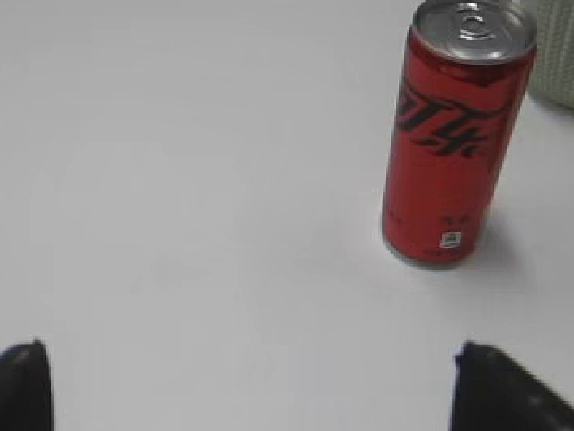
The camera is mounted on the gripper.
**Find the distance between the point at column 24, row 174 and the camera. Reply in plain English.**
The point at column 24, row 174 lies at roughly 47.4 centimetres from the camera.

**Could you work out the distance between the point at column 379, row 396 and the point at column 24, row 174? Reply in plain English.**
The 3D distance between the point at column 379, row 396 and the point at column 24, row 174 comes to 25.1 centimetres.

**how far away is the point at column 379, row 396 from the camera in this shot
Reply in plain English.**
The point at column 379, row 396 is at a depth of 38.5 centimetres.

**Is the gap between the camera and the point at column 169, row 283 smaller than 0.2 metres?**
no

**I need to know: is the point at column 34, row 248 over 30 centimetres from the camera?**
yes

